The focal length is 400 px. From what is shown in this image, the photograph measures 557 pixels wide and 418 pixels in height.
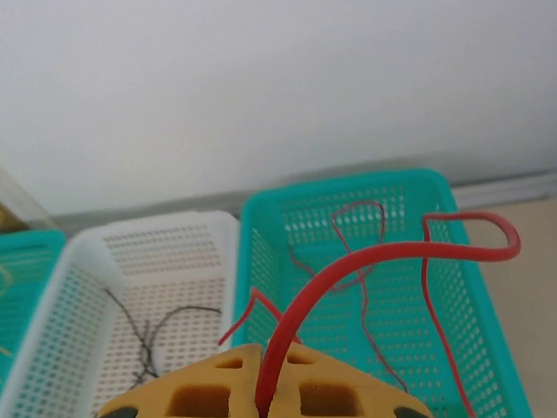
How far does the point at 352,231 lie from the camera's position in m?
0.582

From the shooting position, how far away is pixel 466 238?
0.449 m

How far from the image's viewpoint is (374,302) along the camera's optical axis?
20.78 inches

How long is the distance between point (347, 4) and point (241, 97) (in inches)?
6.89

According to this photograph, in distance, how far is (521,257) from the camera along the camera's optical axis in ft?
1.755

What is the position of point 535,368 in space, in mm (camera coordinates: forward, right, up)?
(446, 281, -175)

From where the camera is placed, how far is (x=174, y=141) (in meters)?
0.606

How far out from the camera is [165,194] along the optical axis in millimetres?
701

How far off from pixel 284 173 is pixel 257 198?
118 mm

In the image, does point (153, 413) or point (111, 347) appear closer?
point (153, 413)

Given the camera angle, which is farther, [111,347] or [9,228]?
[9,228]

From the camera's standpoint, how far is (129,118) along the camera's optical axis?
573 mm

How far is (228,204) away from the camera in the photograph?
0.718 metres

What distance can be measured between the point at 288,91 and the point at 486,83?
10.02 inches

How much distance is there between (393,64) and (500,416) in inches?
15.54

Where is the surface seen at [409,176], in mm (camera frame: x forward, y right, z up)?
(519, 166, 42)

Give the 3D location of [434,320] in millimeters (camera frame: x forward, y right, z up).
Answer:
(490, 189, -135)

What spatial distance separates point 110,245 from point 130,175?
134mm

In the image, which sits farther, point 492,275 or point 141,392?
point 492,275

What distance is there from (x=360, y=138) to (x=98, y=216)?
1.642ft

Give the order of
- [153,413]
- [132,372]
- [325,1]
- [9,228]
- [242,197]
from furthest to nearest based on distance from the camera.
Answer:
1. [9,228]
2. [242,197]
3. [132,372]
4. [325,1]
5. [153,413]

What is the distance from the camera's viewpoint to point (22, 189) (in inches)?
27.82

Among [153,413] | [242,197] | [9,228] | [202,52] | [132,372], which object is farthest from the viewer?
[9,228]
